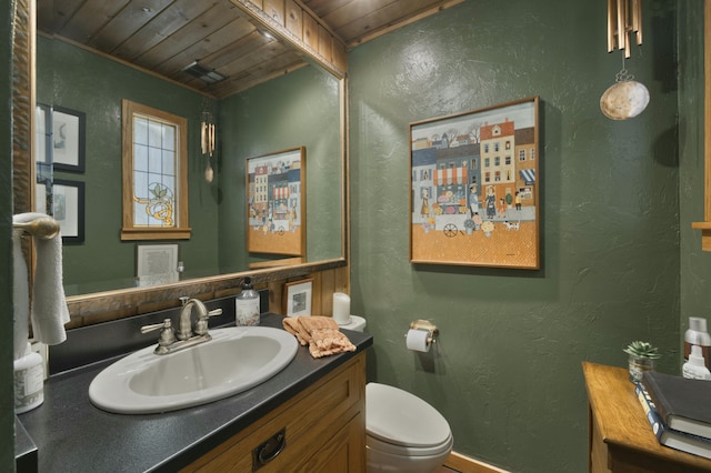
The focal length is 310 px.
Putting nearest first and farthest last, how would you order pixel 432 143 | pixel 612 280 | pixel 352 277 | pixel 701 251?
1. pixel 701 251
2. pixel 612 280
3. pixel 432 143
4. pixel 352 277

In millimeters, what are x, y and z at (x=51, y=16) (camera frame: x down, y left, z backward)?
(-607, 837, -848)

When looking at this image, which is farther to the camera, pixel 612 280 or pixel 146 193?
pixel 612 280

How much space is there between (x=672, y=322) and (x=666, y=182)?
0.53m

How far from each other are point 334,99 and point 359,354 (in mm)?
1510

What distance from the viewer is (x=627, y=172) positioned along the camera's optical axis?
48.4 inches

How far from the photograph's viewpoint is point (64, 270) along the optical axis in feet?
2.88

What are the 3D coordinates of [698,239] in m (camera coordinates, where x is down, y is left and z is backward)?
(0.01, -1.16, -1.04)

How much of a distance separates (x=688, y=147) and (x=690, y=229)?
0.29 metres

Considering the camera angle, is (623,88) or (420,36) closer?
(623,88)

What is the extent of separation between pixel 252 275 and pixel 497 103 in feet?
4.55

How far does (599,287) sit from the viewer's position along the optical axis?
1.28 metres

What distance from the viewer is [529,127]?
138cm

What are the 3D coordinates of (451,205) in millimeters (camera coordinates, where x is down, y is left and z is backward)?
(-157, -495, -1585)

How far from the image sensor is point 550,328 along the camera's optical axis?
1.38 metres

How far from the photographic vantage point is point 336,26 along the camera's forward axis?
180 centimetres

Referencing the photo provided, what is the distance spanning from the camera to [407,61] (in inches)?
68.0

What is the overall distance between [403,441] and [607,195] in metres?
1.29

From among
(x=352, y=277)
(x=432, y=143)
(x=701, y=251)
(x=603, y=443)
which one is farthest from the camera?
(x=352, y=277)

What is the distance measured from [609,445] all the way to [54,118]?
1713mm

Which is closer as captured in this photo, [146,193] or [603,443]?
[603,443]

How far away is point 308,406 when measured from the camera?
87 centimetres

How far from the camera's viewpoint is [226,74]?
1307 mm
